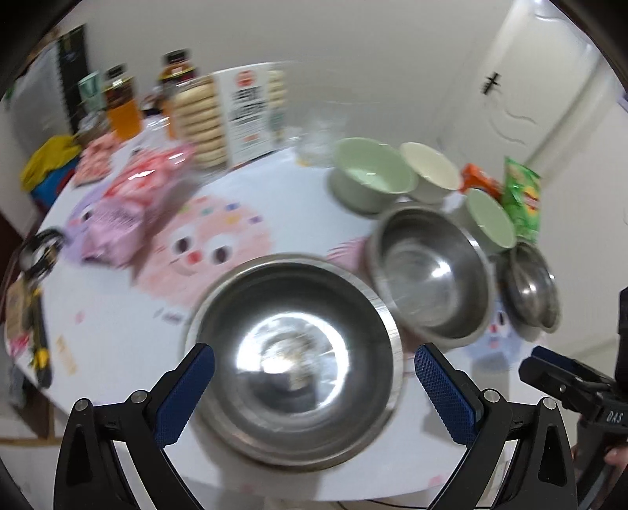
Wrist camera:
[request] What distance separates the round table at pixel (118, 314) from the camera (inches)?
[reply] around 8.4 inches
[request] What's the distance to the point at (282, 181) from the camera position (inches)?
[reply] around 12.9 inches
[request] Please verify whether the lens is less than 5 inches from the point at (513, 368). Write 1 for yes and 0 for no.
[reply] 0
[request] Length of the straight line joining the point at (463, 266) and the round table at pixel (118, 314) (inches)?
[reply] around 18.1 inches
[request] Is the point at (152, 112) nearer than 8 inches to the camera or not? Write 1 for yes and 0 for no.
[reply] 0
[request] How far away from the viewer does the point at (463, 266) sit (inches)?
[reply] around 12.0 inches
[request] Depth to the point at (225, 164), please. Measure in inches.
[reply] around 12.6 inches
